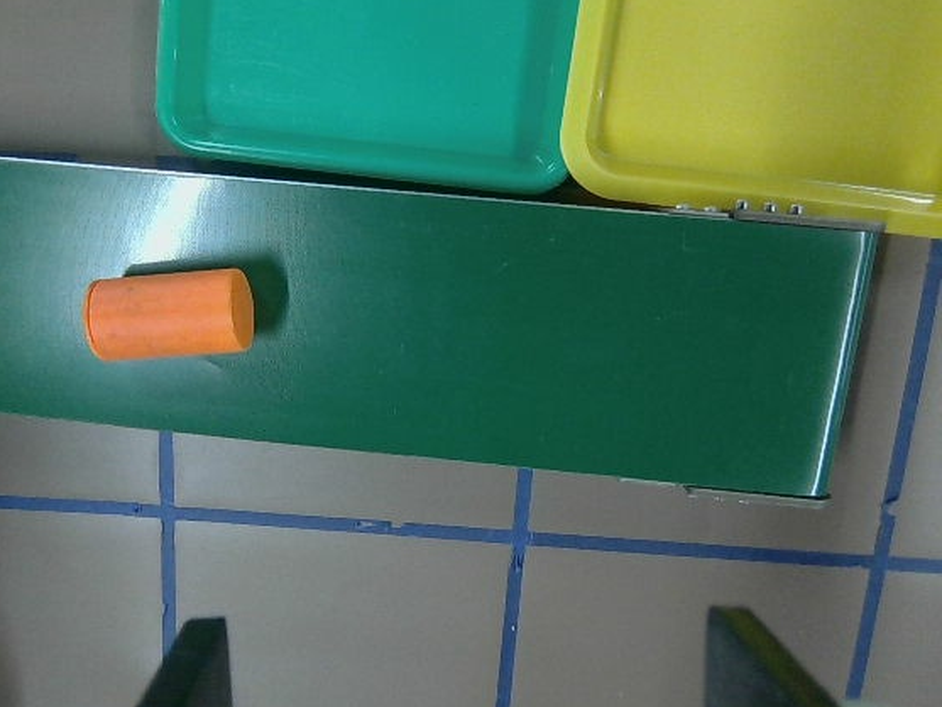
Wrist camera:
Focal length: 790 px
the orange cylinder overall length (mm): 89
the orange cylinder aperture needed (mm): 44
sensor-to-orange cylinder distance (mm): 418
